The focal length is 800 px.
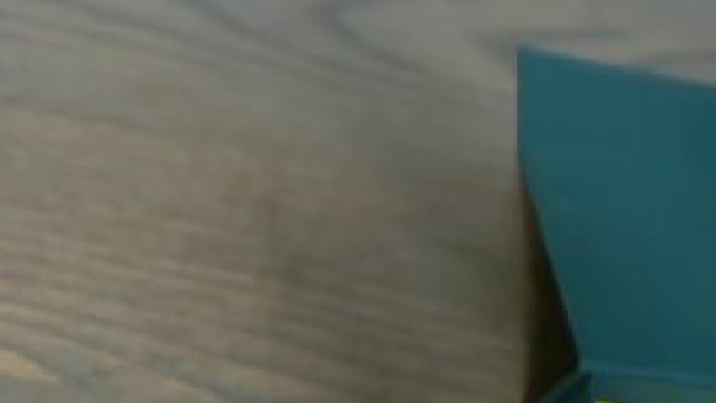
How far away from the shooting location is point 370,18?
503 mm

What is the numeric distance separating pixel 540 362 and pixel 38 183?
0.27 m

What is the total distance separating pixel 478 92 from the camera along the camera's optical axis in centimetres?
48.6

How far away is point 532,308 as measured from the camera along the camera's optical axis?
417 millimetres

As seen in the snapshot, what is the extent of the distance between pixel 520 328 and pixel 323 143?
0.15 metres

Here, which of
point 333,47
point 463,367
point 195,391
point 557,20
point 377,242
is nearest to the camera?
point 195,391

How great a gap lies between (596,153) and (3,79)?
0.33m

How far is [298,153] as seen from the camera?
44.6 centimetres

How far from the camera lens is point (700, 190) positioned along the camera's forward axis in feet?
1.54

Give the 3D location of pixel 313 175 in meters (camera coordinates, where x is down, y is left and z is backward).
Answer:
(-0.013, 0.023, -0.440)

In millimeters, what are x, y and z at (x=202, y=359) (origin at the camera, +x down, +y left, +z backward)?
(76, 73, -380)

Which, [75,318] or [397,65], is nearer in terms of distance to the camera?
[75,318]

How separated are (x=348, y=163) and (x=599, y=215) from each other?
0.456 ft

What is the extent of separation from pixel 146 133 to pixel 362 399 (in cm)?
18.3

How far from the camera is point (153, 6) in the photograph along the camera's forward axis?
48.3cm

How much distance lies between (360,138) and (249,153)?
62 millimetres

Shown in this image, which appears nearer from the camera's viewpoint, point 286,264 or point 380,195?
point 286,264

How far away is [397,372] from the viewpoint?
389 millimetres

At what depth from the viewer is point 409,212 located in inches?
17.21

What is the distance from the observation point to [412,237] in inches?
16.90

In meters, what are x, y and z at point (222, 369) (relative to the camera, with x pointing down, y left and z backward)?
(0.080, 0.064, -0.379)

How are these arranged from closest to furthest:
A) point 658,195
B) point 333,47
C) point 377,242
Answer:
point 377,242
point 658,195
point 333,47

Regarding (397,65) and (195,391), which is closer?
(195,391)
